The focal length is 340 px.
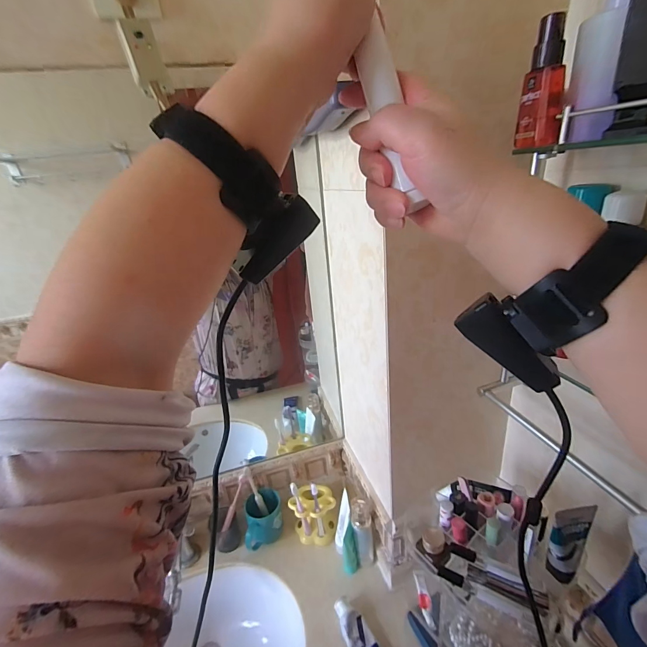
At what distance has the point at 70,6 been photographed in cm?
47.2

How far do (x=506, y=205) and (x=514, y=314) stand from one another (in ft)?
0.230

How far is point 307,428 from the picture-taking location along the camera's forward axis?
1057mm

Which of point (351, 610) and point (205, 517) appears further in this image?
point (205, 517)

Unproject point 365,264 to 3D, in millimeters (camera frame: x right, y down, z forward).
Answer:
(65, -91, 516)

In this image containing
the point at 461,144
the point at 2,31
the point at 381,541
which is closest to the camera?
the point at 461,144

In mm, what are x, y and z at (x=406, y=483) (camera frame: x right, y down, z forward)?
(158, 303, 638)

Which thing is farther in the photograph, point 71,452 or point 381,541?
point 381,541

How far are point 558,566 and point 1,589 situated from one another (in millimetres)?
579

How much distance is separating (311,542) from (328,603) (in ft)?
0.439

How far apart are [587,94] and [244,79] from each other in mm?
382

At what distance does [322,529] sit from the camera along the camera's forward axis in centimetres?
80.5

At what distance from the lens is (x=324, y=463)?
2.993 feet

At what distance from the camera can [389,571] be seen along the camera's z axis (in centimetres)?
71.6

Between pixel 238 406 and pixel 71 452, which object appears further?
pixel 238 406

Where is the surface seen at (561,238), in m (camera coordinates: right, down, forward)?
(0.120, -0.043, 0.170)

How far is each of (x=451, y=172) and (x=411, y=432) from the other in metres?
0.498

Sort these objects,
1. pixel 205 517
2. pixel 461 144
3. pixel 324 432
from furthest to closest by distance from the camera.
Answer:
pixel 324 432 > pixel 205 517 > pixel 461 144

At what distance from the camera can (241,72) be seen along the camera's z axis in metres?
0.174

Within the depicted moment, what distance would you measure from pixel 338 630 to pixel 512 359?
2.319 feet

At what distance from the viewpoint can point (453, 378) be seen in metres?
0.579

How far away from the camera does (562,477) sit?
56.7cm

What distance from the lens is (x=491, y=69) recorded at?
0.404m
